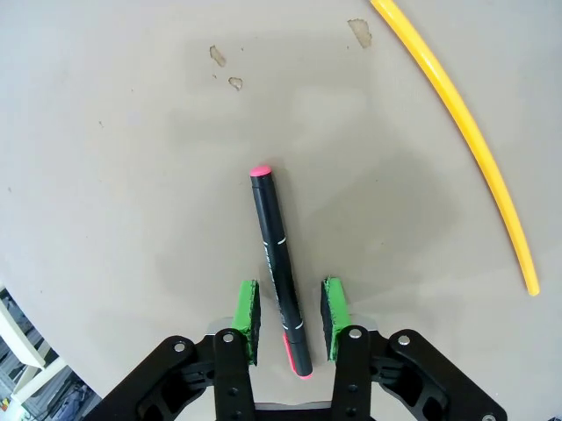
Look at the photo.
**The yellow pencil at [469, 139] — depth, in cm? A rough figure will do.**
11 centimetres

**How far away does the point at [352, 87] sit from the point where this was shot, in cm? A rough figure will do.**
12 centimetres

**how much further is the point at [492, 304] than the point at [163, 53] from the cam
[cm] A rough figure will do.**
2 centimetres

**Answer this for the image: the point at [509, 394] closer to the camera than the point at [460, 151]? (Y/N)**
N

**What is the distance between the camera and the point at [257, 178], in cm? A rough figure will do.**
13 centimetres

